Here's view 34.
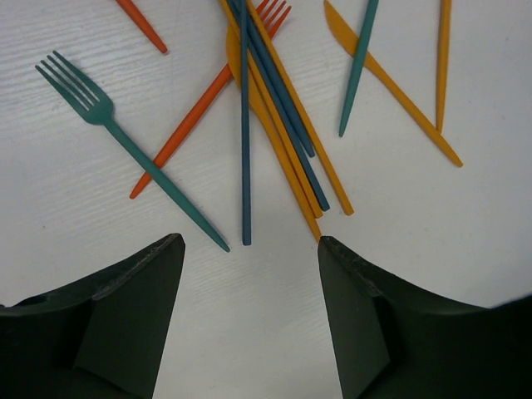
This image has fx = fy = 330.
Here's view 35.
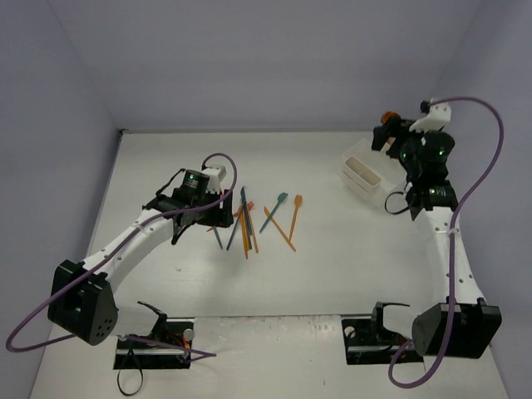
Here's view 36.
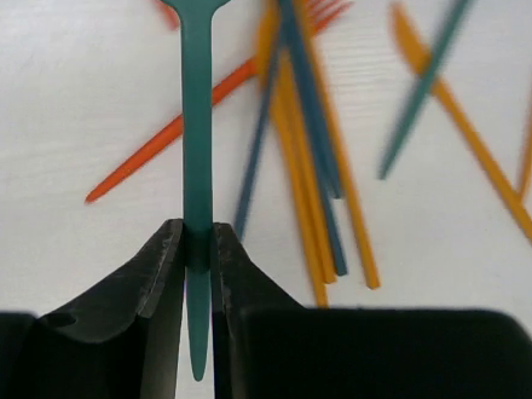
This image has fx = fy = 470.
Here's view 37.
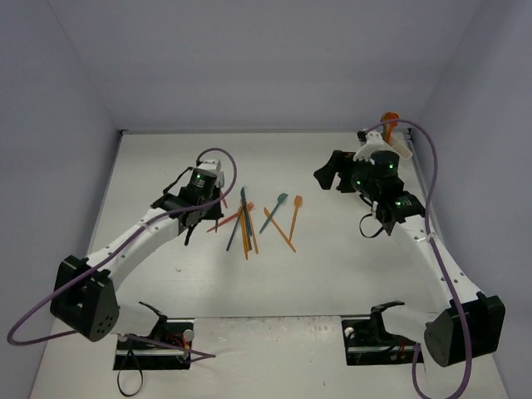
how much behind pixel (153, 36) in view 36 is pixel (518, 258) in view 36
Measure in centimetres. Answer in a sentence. Depth difference is 7.8cm.
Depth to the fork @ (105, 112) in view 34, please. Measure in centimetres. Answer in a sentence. It's 22.3cm away.
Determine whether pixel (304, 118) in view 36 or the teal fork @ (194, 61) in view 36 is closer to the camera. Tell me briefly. Going with the teal fork @ (194, 61) in view 36.
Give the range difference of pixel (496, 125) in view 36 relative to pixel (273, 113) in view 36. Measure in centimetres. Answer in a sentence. I'd say 4.0cm.
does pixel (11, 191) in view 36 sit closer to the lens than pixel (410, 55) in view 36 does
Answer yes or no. Yes.
